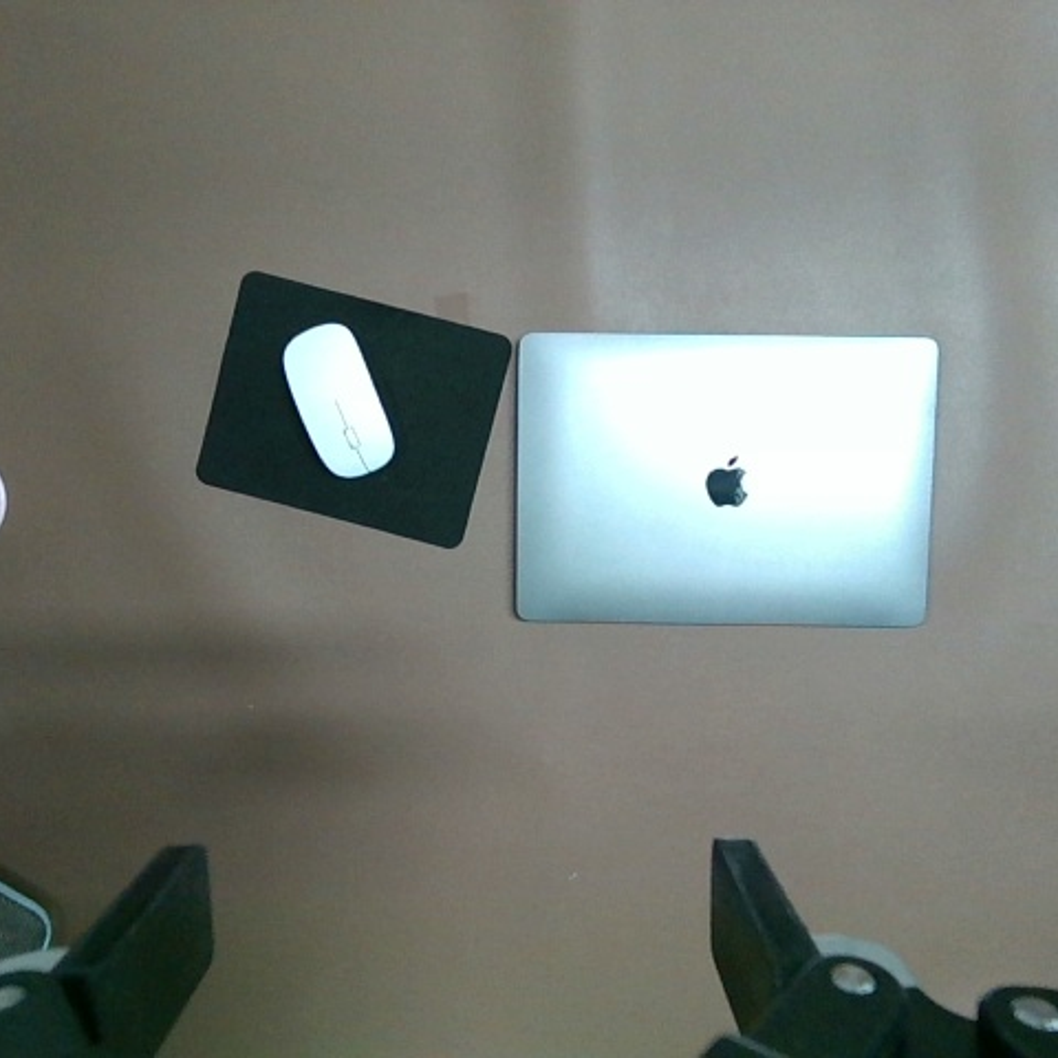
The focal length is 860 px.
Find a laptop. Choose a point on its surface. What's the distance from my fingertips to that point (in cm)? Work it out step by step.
Where the fingertips would meet: pixel (464, 861), depth ≈ 16.4 cm
Laptop: pixel (715, 479), depth ≈ 62.6 cm
Forward = object depth - fingertip depth = 62.6 - 16.4 = 46.2 cm
Right of the fingertips ≈ 15.4 cm
Down from the fingertips ≈ -10.6 cm
Total distance = sqrt(forward^2 + right^2 + down^2) = sqrt(46.2^2 + 15.4^2 + (-10.6)^2) = 49.8 cm
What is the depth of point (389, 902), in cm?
66.1
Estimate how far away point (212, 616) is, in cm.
64.9
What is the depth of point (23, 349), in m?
0.638
